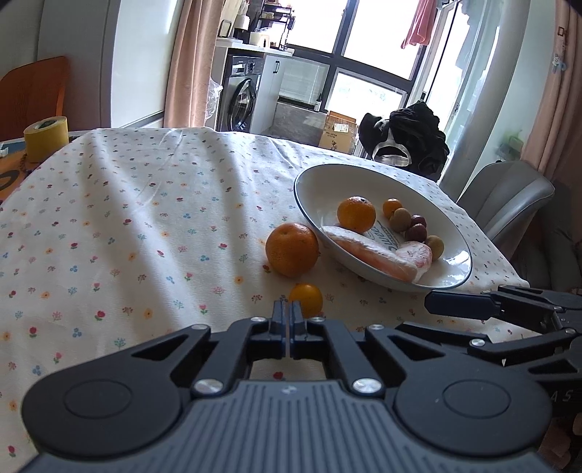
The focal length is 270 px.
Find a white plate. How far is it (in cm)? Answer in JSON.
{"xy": [320, 187], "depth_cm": 29.7}
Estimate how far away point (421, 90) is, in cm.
205.4
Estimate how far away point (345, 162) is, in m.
0.459
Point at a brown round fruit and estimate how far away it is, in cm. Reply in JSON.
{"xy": [401, 219], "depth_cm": 29.2}
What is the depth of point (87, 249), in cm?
17.9
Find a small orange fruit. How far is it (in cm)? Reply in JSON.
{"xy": [291, 247], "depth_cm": 19.9}
